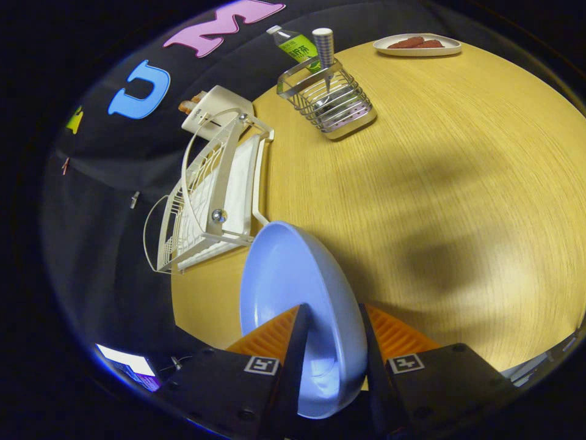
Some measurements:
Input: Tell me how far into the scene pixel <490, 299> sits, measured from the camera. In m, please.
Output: 0.081
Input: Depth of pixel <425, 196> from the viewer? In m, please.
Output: 0.146
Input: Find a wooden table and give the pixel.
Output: <456, 183>
